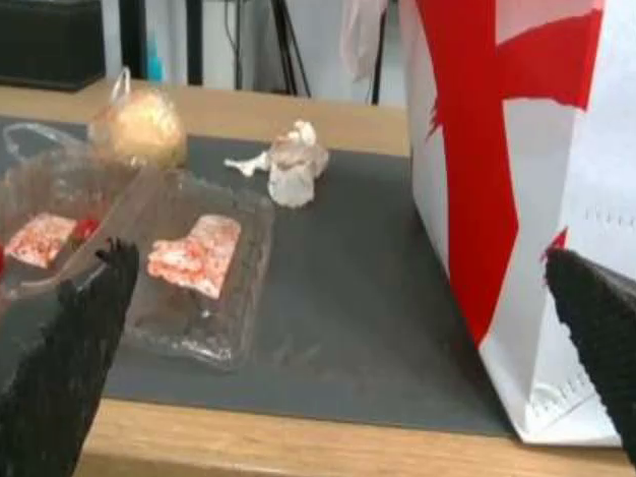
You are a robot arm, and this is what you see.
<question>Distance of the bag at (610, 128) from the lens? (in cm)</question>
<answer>About 22.9 cm.</answer>
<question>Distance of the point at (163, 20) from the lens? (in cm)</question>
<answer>About 144.0 cm.</answer>
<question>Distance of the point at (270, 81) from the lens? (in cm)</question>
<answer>About 301.9 cm.</answer>
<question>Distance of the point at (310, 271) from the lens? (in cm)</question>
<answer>About 39.3 cm.</answer>
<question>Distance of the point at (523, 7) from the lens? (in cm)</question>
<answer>About 24.0 cm.</answer>
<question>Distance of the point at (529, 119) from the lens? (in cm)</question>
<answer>About 24.4 cm.</answer>
